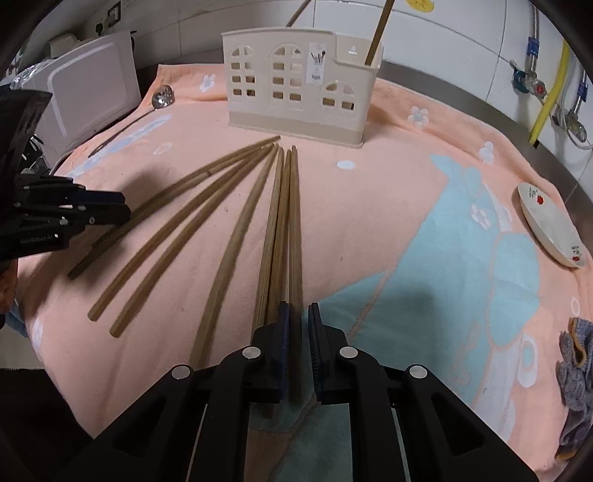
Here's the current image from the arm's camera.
pixel (x=241, y=373) depth from viewpoint: 2.5 inches
nearer of pixel (x=406, y=278) and pixel (x=461, y=244): Pixel (x=406, y=278)
distance to pixel (x=111, y=169) minus distance to pixel (x=344, y=63): 1.9 inches
pixel (x=281, y=354) camera distance: 3.0 inches
pixel (x=389, y=412) camera distance: 1.8 inches
pixel (x=281, y=354) / pixel (x=111, y=169) distance: 12.9 inches
